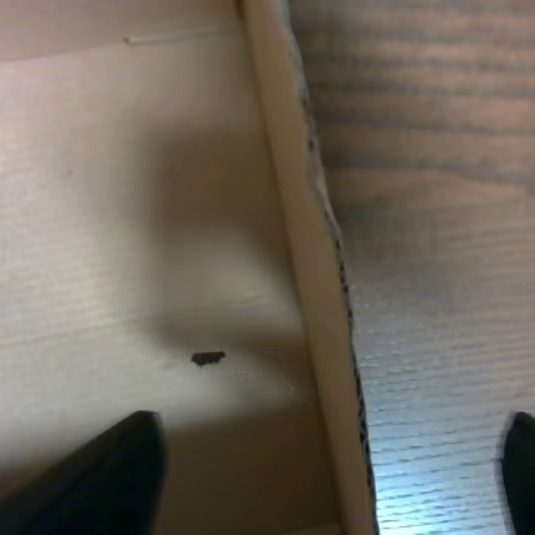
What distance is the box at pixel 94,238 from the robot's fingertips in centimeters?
Right now, the box at pixel 94,238 is 12.0 cm from the gripper tips.
